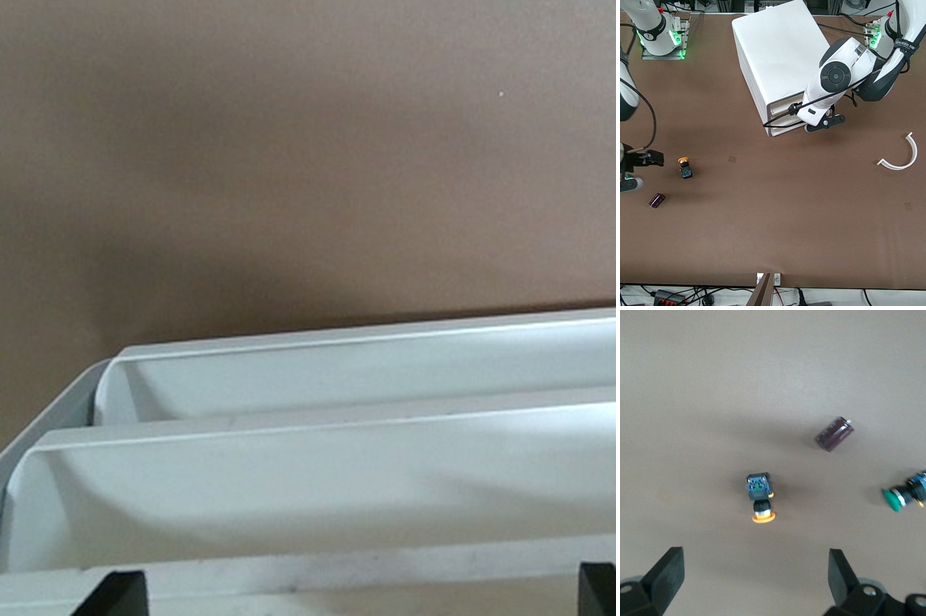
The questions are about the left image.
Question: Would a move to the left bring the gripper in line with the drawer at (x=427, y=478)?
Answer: no

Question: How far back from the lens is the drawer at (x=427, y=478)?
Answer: 0.243 meters

